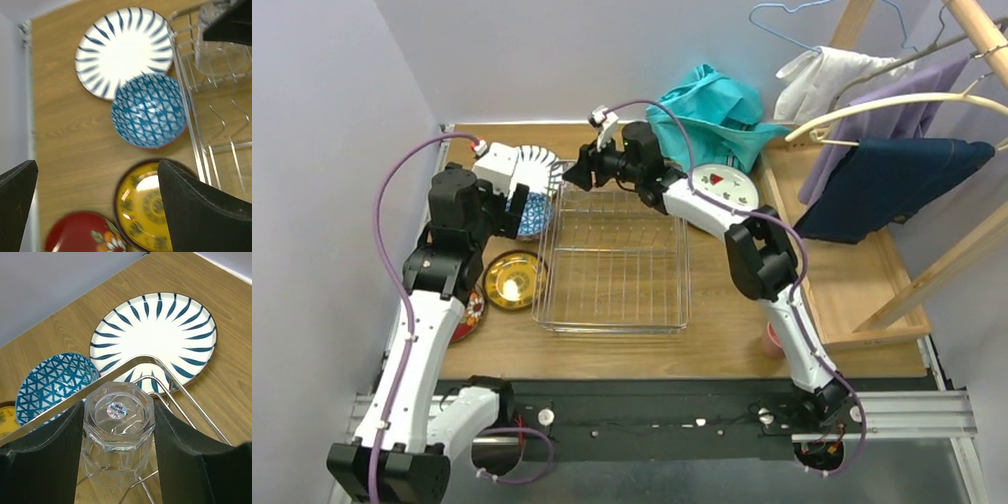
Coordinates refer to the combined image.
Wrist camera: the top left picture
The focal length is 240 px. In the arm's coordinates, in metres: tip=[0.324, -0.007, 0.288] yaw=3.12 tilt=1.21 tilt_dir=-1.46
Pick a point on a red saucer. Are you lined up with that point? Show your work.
Red saucer: at (88, 248)
Going straight down, the gripper lands at: (157, 195)
Error right in the picture ~ -0.123 m
Error up in the picture ~ -0.085 m
Picture right, in the arm's axes = (cos(yaw), sin(yaw)) = (cos(3.12), sin(3.12)) = (-1.000, 0.022)
Picture up, in the arm's axes = (-sin(yaw), cos(yaw)) = (-0.022, -1.000)
Move = error right * picture right + error up * picture up = -0.123 * (-1.000, 0.022) + (-0.085) * (-0.022, -1.000) = (0.125, 0.082) m
Target = tip + move = (0.324, -0.007) + (0.125, 0.082) = (0.449, 0.075) m
Distance to move = sqrt(0.125**2 + 0.082**2) = 0.149 m
Lined up (within 0.02 m)? 0.149 >= 0.02, so no
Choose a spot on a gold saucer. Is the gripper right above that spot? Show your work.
Gold saucer: at (144, 208)
Going straight down, the gripper lands at: (157, 195)
Error right in the picture ~ -0.023 m
Error up in the picture ~ -0.021 m
Picture right, in the arm's axes = (cos(yaw), sin(yaw)) = (cos(3.12), sin(3.12)) = (-1.000, 0.022)
Picture up, in the arm's axes = (-sin(yaw), cos(yaw)) = (-0.022, -1.000)
Move = error right * picture right + error up * picture up = -0.023 * (-1.000, 0.022) + (-0.021) * (-0.022, -1.000) = (0.023, 0.020) m
Target = tip + move = (0.324, -0.007) + (0.023, 0.020) = (0.347, 0.013) m
Distance to move = sqrt(0.023**2 + 0.020**2) = 0.030 m
Lined up (within 0.02 m)? 0.030 >= 0.02, so no
